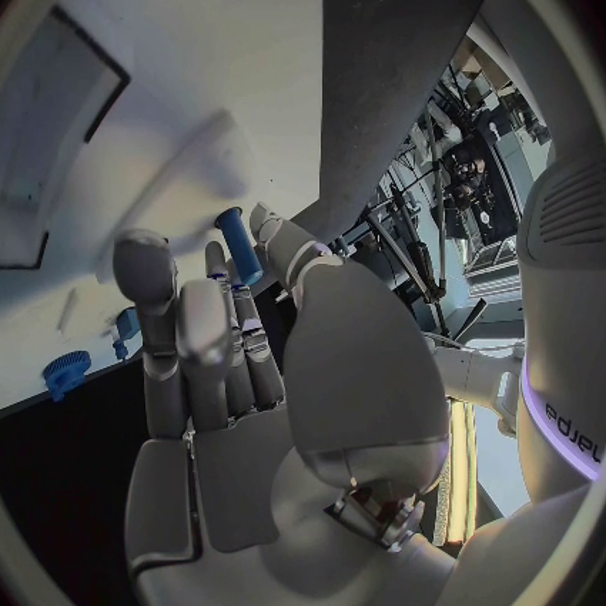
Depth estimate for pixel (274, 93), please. 68 mm or so.
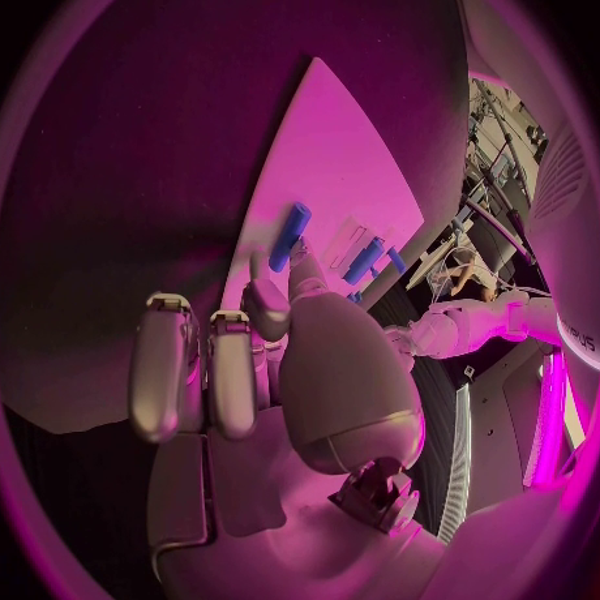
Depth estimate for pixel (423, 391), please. 1565 mm or so.
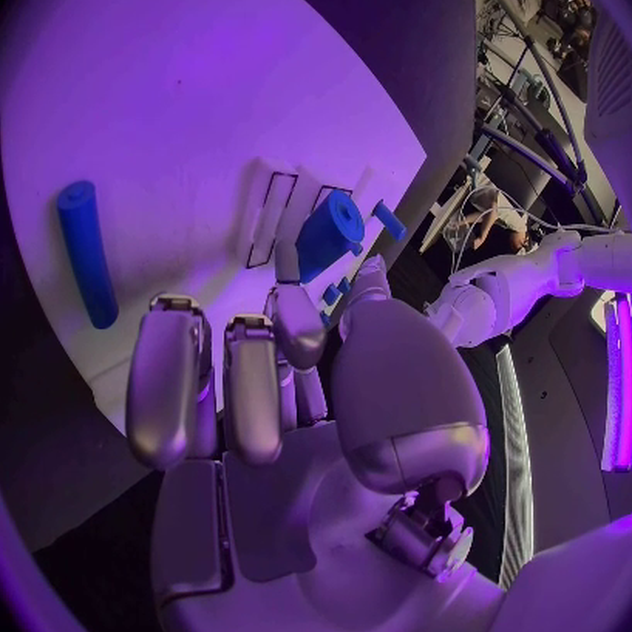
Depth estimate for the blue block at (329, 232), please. 120 mm or so.
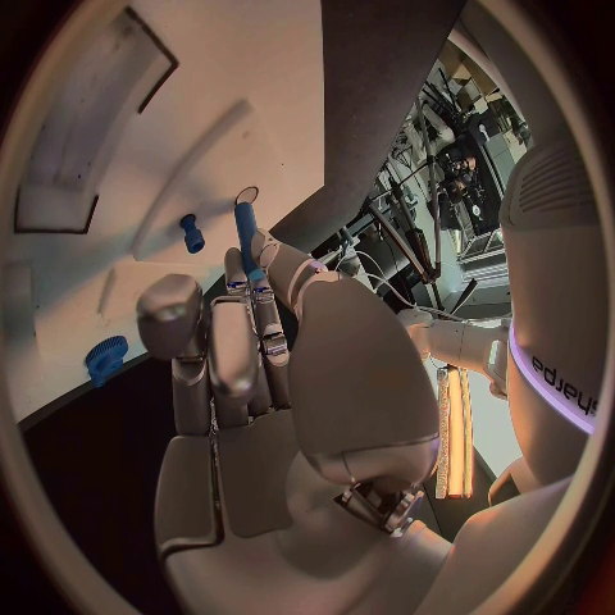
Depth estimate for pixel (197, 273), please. 184 mm or so.
